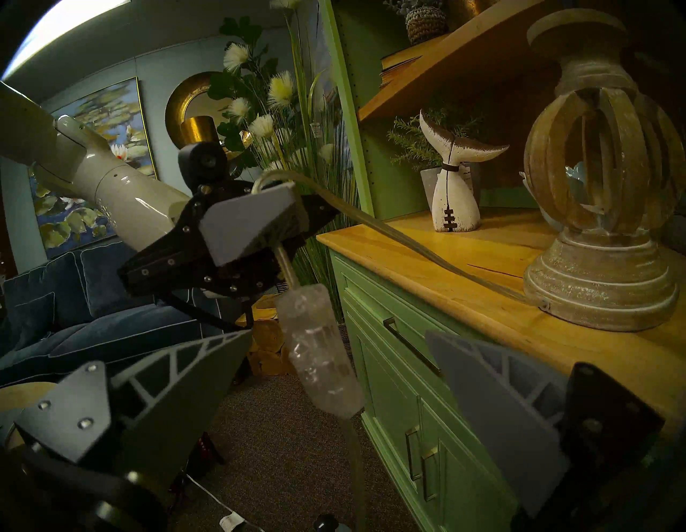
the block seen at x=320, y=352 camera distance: 0.111 metres
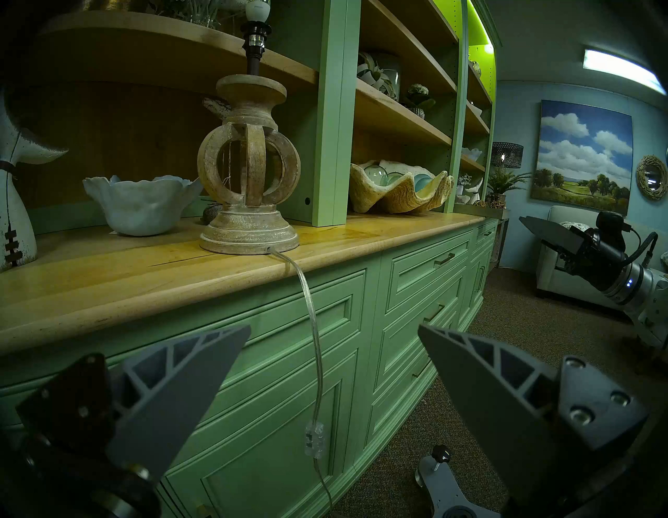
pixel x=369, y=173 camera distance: 0.863 metres
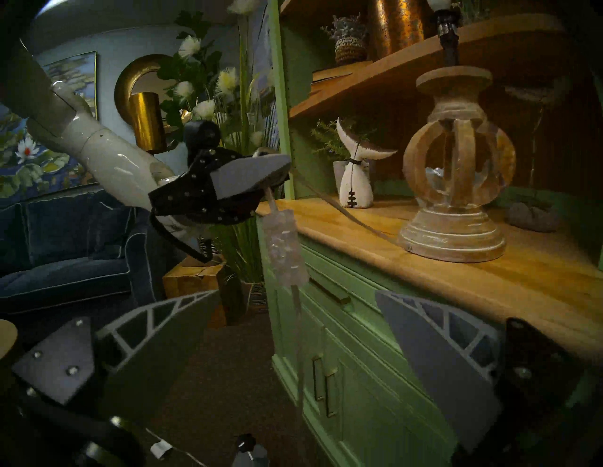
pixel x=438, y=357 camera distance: 0.066 metres
